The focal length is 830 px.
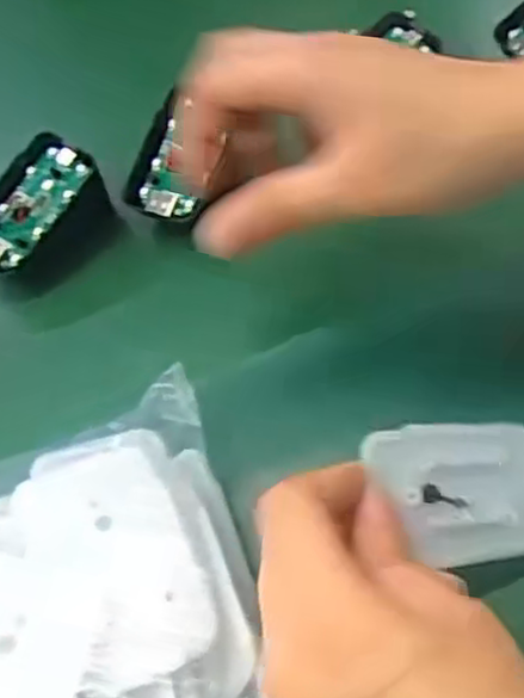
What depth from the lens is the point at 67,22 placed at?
0.64 meters

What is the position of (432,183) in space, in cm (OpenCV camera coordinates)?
(5.3, -5.1, 24.9)

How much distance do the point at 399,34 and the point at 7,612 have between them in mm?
314

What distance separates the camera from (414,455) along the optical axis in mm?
288

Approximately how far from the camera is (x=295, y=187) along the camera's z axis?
0.26 metres

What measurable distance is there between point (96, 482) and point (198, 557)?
41 millimetres

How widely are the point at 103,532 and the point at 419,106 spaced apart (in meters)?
0.16

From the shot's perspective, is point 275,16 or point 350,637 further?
point 275,16

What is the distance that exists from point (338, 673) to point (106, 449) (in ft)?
0.37

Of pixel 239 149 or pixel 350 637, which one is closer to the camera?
pixel 350 637

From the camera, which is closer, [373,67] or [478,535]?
[373,67]

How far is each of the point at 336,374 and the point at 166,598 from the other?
0.12 meters

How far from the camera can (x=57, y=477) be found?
0.917 feet

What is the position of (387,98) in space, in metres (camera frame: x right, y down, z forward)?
(0.039, -0.077, 0.246)

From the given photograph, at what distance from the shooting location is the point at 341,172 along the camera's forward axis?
0.26m

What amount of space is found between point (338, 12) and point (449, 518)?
50.7 centimetres

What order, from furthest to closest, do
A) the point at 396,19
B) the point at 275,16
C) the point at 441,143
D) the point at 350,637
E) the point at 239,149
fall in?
the point at 275,16, the point at 396,19, the point at 239,149, the point at 441,143, the point at 350,637

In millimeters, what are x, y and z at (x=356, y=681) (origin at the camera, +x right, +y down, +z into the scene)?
(23, 78, 210)

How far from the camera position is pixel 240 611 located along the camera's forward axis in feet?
0.87

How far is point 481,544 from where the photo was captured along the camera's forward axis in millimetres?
284

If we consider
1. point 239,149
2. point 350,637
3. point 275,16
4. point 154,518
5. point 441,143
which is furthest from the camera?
point 275,16

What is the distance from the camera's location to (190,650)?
25.6 cm

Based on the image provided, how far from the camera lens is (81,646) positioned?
0.811 feet
